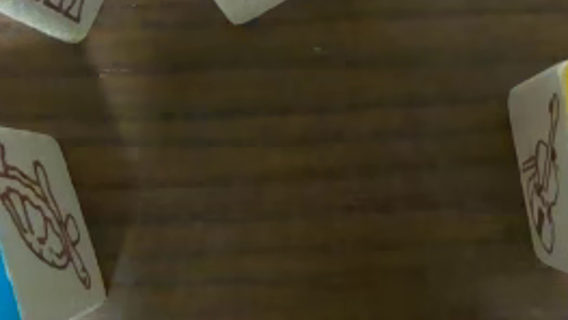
measured depth of the spot at x=230, y=189 ... 0.12 m
the spot at x=44, y=215 depth (from camera) ... 0.10 m
camera range to the spot at x=487, y=182 ... 0.11 m
